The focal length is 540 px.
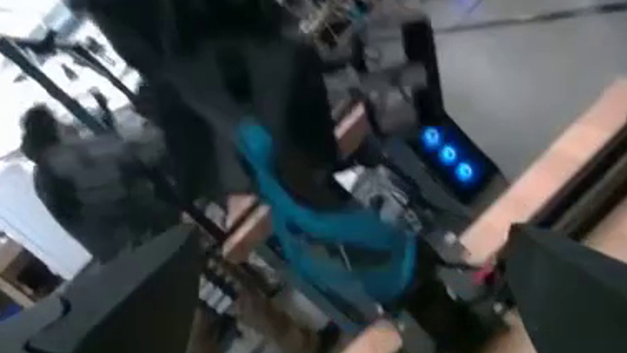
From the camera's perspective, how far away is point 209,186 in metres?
0.205

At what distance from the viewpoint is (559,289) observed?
0.089 meters

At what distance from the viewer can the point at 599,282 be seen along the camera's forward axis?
0.259 feet

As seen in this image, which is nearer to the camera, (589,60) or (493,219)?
(493,219)

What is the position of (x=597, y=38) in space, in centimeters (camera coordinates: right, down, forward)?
(151.6, -73.4, 283.1)

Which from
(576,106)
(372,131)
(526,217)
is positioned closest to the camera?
(372,131)

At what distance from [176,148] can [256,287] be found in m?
1.951

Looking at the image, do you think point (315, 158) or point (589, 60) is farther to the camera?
point (589, 60)

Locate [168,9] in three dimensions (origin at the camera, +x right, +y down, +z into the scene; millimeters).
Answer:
(-62, -71, 225)

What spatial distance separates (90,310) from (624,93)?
812 mm

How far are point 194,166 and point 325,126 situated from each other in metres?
0.056

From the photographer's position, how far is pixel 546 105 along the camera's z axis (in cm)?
274.3

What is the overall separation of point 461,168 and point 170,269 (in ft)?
8.423

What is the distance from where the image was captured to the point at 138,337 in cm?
7.7

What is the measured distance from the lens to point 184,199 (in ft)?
0.665

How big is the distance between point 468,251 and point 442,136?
1838 mm

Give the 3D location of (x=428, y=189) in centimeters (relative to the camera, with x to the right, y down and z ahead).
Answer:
(42.1, 4.7, 197.0)

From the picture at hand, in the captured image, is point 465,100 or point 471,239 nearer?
point 471,239

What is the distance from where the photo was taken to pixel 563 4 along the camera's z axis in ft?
11.538

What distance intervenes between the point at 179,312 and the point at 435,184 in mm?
1943

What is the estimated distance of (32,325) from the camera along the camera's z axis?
0.214ft

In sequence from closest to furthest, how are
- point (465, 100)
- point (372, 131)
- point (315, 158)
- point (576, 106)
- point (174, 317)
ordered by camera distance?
point (174, 317) < point (315, 158) < point (372, 131) < point (576, 106) < point (465, 100)

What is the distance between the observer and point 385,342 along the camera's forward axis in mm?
752
